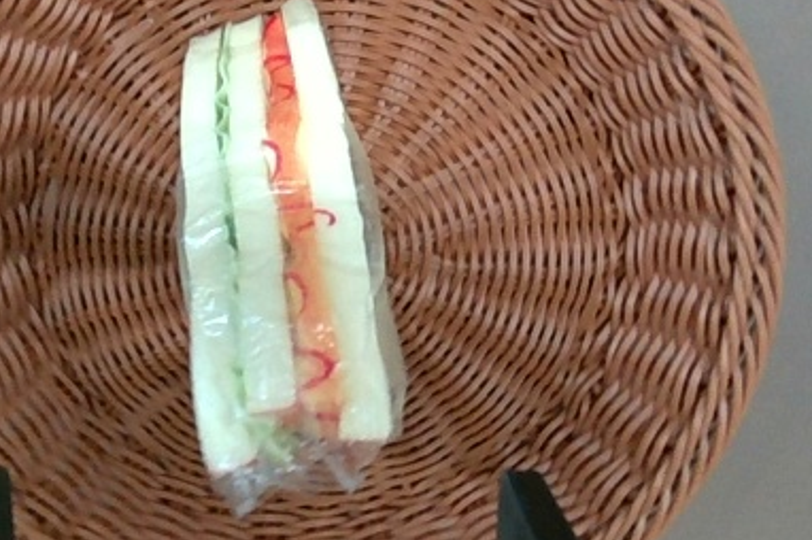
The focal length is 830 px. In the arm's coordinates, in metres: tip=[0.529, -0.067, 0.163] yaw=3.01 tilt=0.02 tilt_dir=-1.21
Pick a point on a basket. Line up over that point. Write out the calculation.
Basket: at (594, 124)
Spot straight below the gripper: (272, 418)
Offset right in the picture: about 0.112 m
Offset up in the picture: about 0.064 m
Picture right, in the arm's axes = (cos(yaw), sin(yaw)) = (cos(3.01), sin(3.01)) = (-0.991, 0.131)
Picture up, in the arm's axes = (-sin(yaw), cos(yaw)) = (-0.131, -0.991)
Move = offset right * picture right + offset up * picture up = 0.112 * (-0.991, 0.131) + 0.064 * (-0.131, -0.991) = (-0.119, -0.049) m
Target = tip + move = (0.529, -0.067) + (-0.119, -0.049) = (0.410, -0.116) m
Distance to move = sqrt((-0.119)^2 + (-0.049)^2) = 0.129 m
Lined up before the move (within 0.02 m)? 0.129 >= 0.02, so no
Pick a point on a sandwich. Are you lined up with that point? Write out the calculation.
Sandwich: at (281, 262)
Spot straight below the gripper: (272, 418)
Offset right in the picture: about 0.002 m
Offset up in the picture: about 0.034 m
Picture right, in the arm's axes = (cos(yaw), sin(yaw)) = (cos(3.01), sin(3.01)) = (-0.991, 0.131)
Picture up, in the arm's axes = (-sin(yaw), cos(yaw)) = (-0.131, -0.991)
Move = offset right * picture right + offset up * picture up = 0.002 * (-0.991, 0.131) + 0.034 * (-0.131, -0.991) = (-0.006, -0.033) m
Target = tip + move = (0.529, -0.067) + (-0.006, -0.033) = (0.523, -0.100) m
Distance to move = sqrt((-0.006)^2 + (-0.033)^2) = 0.034 m
Lined up (within 0.02 m)? 0.034 >= 0.02, so no
